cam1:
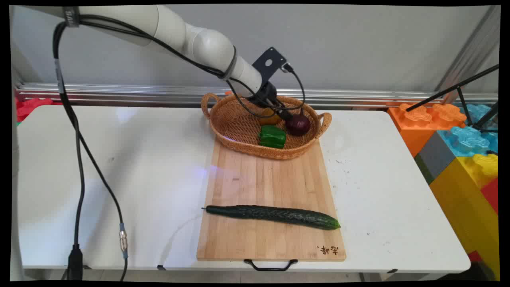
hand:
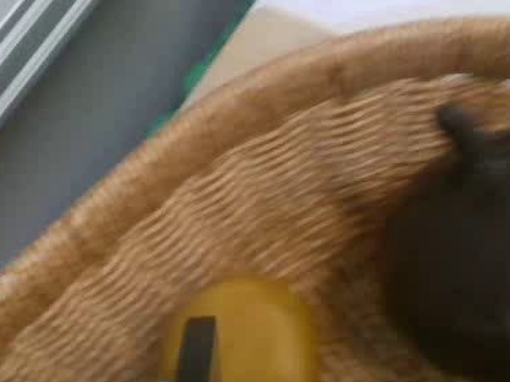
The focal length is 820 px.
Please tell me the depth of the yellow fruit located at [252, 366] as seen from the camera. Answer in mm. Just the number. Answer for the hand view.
229
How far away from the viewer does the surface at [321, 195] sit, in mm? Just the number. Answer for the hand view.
282
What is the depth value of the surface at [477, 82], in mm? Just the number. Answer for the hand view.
270
